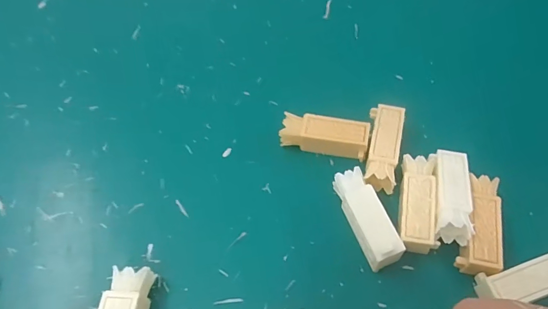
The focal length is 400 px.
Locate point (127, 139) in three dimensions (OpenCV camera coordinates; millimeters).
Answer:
(-105, -10, 306)

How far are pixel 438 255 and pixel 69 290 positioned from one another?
8.79 inches

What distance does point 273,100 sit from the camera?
31.8 cm

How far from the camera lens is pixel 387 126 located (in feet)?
0.894

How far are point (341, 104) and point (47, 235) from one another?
219 mm

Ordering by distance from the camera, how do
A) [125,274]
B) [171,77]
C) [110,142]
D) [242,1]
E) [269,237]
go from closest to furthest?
[125,274], [269,237], [110,142], [171,77], [242,1]

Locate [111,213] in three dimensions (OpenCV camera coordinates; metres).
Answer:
(-0.105, 0.039, 0.276)

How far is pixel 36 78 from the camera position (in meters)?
0.345

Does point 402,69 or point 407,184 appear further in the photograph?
point 402,69

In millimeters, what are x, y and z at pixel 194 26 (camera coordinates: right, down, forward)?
(-69, -112, 370)

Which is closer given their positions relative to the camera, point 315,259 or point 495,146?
point 315,259

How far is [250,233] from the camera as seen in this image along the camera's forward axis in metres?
0.260

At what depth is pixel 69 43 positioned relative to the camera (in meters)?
0.366

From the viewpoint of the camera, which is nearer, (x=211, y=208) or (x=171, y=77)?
(x=211, y=208)

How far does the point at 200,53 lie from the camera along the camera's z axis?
0.350 meters

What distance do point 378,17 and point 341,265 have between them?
23.1 centimetres

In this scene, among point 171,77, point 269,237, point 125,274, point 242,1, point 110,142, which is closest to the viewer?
point 125,274

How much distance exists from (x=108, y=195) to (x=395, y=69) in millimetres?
236

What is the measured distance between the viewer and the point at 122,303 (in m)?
0.224

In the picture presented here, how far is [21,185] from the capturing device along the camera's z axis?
11.58 inches

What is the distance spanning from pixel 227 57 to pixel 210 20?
0.051 meters

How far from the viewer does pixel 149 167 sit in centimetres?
29.2

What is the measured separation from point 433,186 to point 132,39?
0.903 ft
